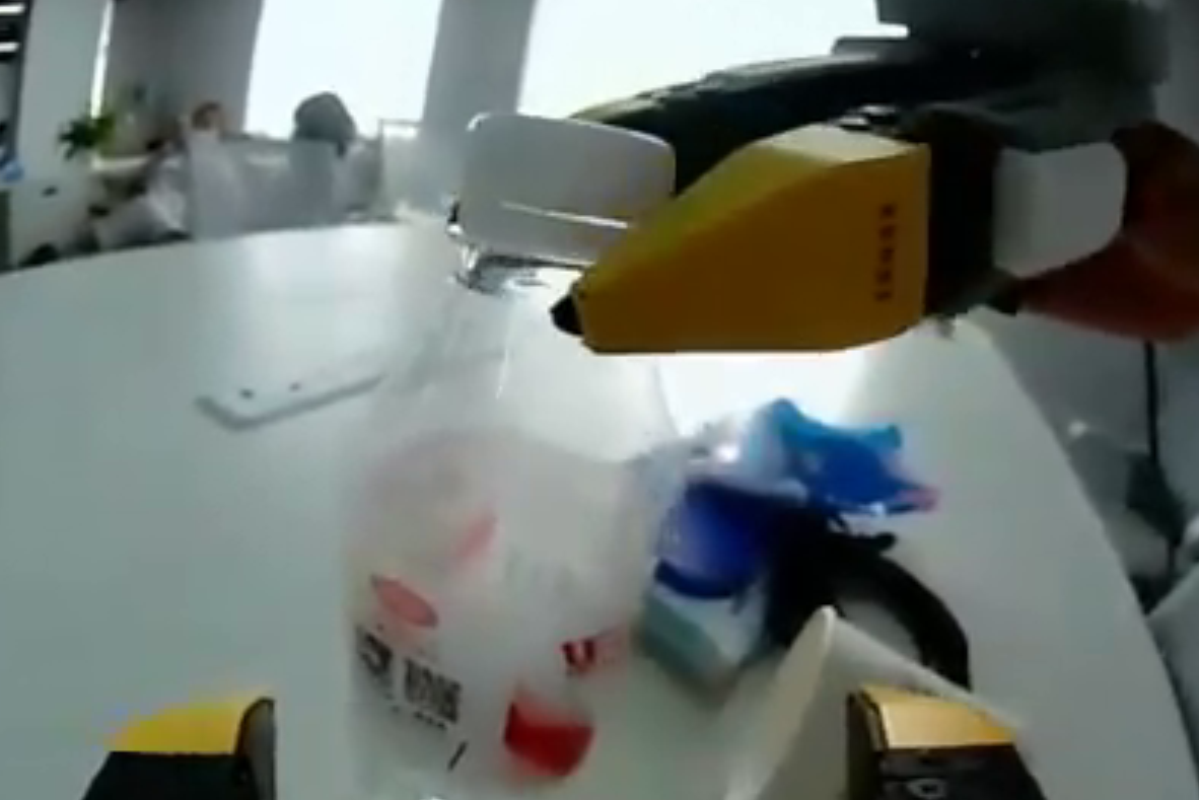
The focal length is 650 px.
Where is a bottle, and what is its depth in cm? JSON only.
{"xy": [512, 500], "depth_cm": 9.1}
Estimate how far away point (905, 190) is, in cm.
7.5
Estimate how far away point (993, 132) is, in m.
0.07
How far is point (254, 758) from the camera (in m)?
0.09
